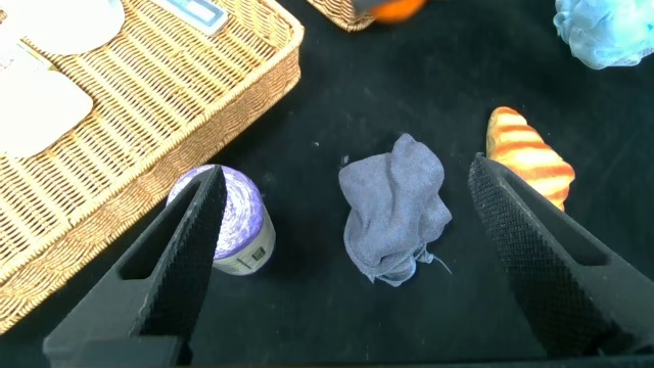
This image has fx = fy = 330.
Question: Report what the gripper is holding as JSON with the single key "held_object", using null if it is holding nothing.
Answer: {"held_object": null}

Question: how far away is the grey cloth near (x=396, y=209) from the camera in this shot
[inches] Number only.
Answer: 10.8

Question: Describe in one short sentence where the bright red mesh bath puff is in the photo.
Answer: The mesh puff is light blue, not red, and it is in the top right corner.

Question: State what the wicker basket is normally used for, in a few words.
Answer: Holding or storing items

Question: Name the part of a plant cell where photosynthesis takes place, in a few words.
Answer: The chloroplast

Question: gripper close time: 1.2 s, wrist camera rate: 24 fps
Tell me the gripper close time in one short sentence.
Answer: The gripper close time is 1.2 s.

